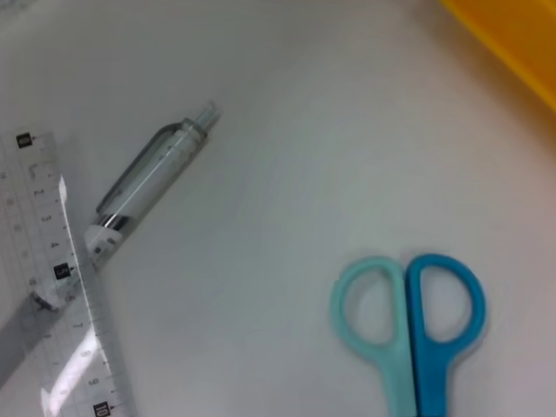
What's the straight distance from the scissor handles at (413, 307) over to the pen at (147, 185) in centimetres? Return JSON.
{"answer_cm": 10.5}
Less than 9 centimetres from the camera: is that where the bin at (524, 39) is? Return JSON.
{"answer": false}
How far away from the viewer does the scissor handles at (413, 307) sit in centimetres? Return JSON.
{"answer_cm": 18.5}
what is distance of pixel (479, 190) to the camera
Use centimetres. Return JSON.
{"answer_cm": 19.9}
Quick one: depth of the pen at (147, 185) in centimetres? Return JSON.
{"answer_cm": 20.3}
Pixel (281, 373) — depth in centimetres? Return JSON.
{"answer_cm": 19.0}
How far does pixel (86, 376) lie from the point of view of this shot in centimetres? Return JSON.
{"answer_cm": 19.1}
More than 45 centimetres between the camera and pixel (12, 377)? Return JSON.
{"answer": false}
